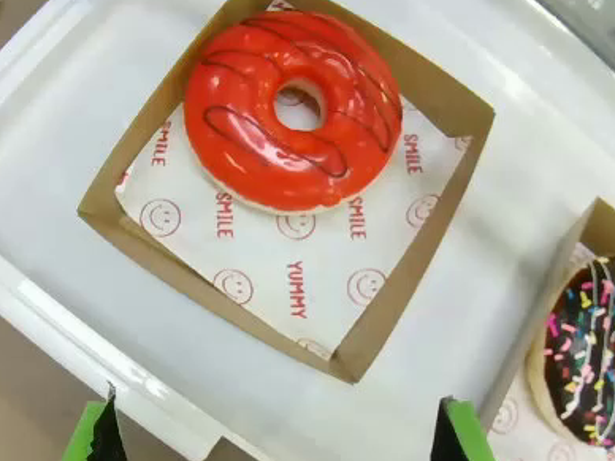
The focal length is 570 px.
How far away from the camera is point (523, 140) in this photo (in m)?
0.291

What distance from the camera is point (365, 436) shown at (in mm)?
241

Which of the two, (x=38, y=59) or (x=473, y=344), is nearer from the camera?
(x=38, y=59)

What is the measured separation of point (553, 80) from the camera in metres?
0.303

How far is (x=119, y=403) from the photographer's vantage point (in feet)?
0.672

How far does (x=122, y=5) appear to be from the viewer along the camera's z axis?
25.4 centimetres

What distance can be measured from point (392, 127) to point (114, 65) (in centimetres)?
13.0

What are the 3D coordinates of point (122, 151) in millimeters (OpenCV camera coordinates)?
(-73, -32, 218)

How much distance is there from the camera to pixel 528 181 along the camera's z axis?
0.286 meters

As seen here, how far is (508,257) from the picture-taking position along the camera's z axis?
27.4 cm

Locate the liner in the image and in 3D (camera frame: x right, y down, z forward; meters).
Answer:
(298, 259), at (-0.004, 0.012, 0.251)

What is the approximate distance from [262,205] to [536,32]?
7.81 inches

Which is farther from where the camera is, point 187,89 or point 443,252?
point 443,252

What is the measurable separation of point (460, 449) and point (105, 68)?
222 millimetres

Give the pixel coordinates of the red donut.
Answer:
(294,108)

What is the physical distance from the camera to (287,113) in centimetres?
26.4

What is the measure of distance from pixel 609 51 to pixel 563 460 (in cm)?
22.8

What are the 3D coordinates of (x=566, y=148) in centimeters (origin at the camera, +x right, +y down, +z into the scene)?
(14.5, -4.7, 29.6)
